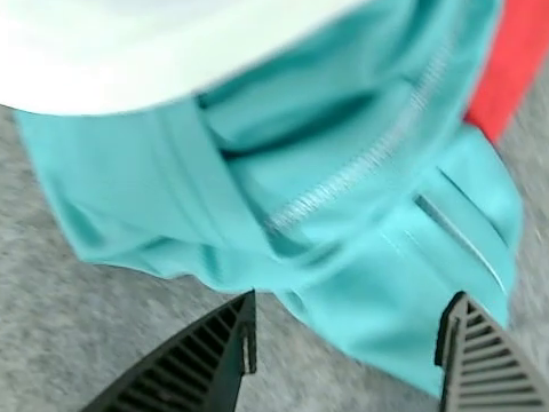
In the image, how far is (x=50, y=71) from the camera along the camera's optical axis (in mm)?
147

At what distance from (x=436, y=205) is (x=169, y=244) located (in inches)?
3.50

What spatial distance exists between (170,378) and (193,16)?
92 mm

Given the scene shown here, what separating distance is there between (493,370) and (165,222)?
0.09 m

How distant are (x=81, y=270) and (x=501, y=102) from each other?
15.8 cm

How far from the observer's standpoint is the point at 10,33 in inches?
5.60

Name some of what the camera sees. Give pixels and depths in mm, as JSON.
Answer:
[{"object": "teal shirt", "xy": [340, 174], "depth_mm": 155}]

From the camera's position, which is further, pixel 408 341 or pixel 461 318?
pixel 408 341

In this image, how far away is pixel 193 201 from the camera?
14.2cm

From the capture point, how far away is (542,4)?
0.18 metres

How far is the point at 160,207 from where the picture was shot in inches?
5.76

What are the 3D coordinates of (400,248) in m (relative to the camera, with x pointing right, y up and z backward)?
(0.042, -0.014, -0.173)

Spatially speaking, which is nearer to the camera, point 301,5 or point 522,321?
point 301,5

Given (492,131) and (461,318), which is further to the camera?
(492,131)

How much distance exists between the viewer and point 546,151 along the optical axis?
204 mm

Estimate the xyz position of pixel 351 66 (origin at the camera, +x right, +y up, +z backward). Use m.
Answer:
(0.022, 0.040, -0.151)

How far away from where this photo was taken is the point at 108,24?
0.14m

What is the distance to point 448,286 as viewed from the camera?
17.5 cm
